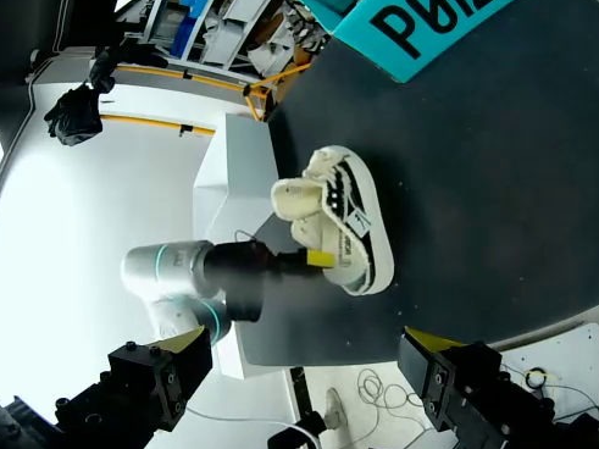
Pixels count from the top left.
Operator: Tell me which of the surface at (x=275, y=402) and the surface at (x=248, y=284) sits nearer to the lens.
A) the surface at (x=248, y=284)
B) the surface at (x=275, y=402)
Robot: A
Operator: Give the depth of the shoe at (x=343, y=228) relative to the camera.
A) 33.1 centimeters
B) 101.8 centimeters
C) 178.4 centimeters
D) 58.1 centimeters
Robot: A
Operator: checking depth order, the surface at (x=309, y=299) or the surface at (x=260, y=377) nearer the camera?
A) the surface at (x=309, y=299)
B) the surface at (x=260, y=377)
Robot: A
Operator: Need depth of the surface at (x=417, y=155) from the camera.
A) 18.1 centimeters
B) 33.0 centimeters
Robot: B
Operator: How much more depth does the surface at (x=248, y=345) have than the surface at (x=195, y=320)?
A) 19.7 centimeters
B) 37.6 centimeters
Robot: B
